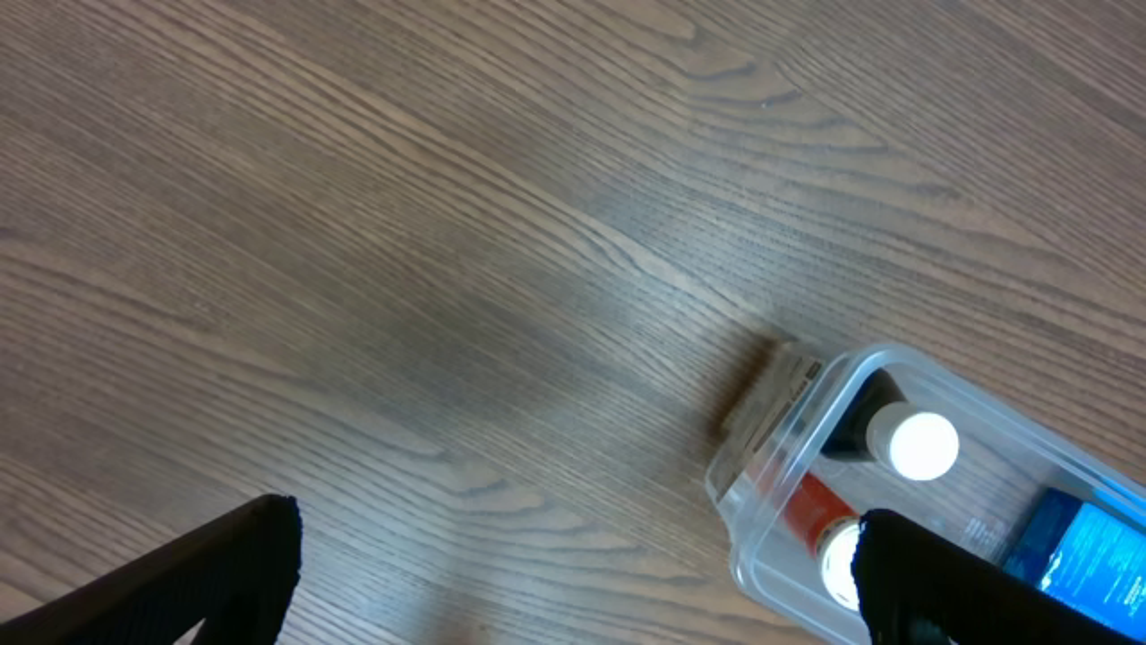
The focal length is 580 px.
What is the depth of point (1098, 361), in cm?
36.4
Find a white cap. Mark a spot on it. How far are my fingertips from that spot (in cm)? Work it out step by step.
Where the fingertips would meet: pixel (570, 530), depth ≈ 9.5 cm
White cap: pixel (914, 438), depth ≈ 23.9 cm
Ahead = object depth − fingertip depth = 23.9 − 9.5 = 14.4 cm
Right of the fingertips ≈ 14.1 cm
Down from the fingertips ≈ 1.3 cm
Distance = √(ahead² + right² + down²) = √(14.4² + 14.1² + 1.3²) = 20.2 cm
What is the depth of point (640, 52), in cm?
32.5
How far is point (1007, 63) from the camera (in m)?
0.338
